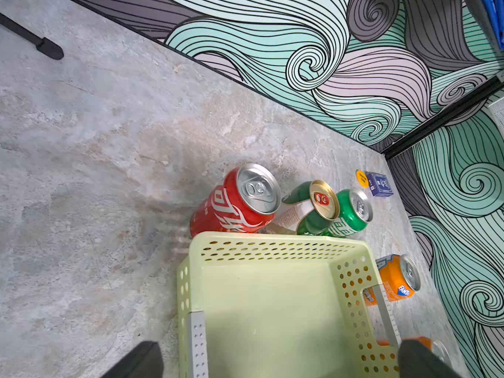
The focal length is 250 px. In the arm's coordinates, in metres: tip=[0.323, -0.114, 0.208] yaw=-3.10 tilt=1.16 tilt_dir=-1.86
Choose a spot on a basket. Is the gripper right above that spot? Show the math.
Basket: pixel (270, 291)
Where the gripper would land: (151, 372)
Gap right in the image ≈ 0.130 m
Gap up in the image ≈ 0.093 m
Image right, in the arm's axes = (cos(yaw), sin(yaw)) = (cos(-3.10), sin(-3.10)) = (-0.999, -0.042)
Image up, in the arm's axes = (-sin(yaw), cos(yaw)) = (0.042, -0.999)
Move = gap right * image right + gap up * image up = 0.130 * (-0.999, -0.042) + 0.093 * (0.042, -0.999) = (-0.126, -0.098) m
New position = tip + move = (0.323, -0.114) + (-0.126, -0.098) = (0.197, -0.212) m
Distance to move = sqrt((-0.126)^2 + (-0.098)^2) = 0.160 m
Lined up (within 0.02 m)? 0.160 >= 0.02, so no
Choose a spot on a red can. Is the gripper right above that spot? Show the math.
Red can: pixel (243, 202)
Where the gripper would land: (151, 372)
Gap right in the image ≈ 0.022 m
Gap up in the image ≈ 0.127 m
Image right, in the arm's axes = (cos(yaw), sin(yaw)) = (cos(-3.10), sin(-3.10)) = (-0.999, -0.042)
Image up, in the arm's axes = (-sin(yaw), cos(yaw)) = (0.042, -0.999)
Move = gap right * image right + gap up * image up = 0.022 * (-0.999, -0.042) + 0.127 * (0.042, -0.999) = (-0.017, -0.128) m
New position = tip + move = (0.323, -0.114) + (-0.017, -0.128) = (0.306, -0.242) m
Distance to move = sqrt((-0.017)^2 + (-0.128)^2) = 0.129 m
Lined up (within 0.02 m)? 0.129 >= 0.02, so no
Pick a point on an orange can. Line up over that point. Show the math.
Orange can: pixel (398, 268)
Where the gripper would land: (151, 372)
Gap right in the image ≈ 0.290 m
Gap up in the image ≈ 0.128 m
Image right, in the arm's axes = (cos(yaw), sin(yaw)) = (cos(-3.10), sin(-3.10)) = (-0.999, -0.042)
Image up, in the arm's axes = (-sin(yaw), cos(yaw)) = (0.042, -0.999)
Move = gap right * image right + gap up * image up = 0.290 * (-0.999, -0.042) + 0.128 * (0.042, -0.999) = (-0.284, -0.140) m
New position = tip + move = (0.323, -0.114) + (-0.284, -0.140) = (0.039, -0.254) m
Distance to move = sqrt((-0.284)^2 + (-0.140)^2) = 0.317 m
Lined up to begin with (within 0.02 m)? 0.317 >= 0.02, so no
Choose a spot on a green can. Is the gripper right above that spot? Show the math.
Green can: pixel (353, 219)
Where the gripper would land: (151, 372)
Gap right in the image ≈ 0.203 m
Gap up in the image ≈ 0.179 m
Image right, in the arm's axes = (cos(yaw), sin(yaw)) = (cos(-3.10), sin(-3.10)) = (-0.999, -0.042)
Image up, in the arm's axes = (-sin(yaw), cos(yaw)) = (0.042, -0.999)
Move = gap right * image right + gap up * image up = 0.203 * (-0.999, -0.042) + 0.179 * (0.042, -0.999) = (-0.195, -0.187) m
New position = tip + move = (0.323, -0.114) + (-0.195, -0.187) = (0.128, -0.301) m
Distance to move = sqrt((-0.195)^2 + (-0.187)^2) = 0.270 m
Lined up (within 0.02 m)? 0.270 >= 0.02, so no
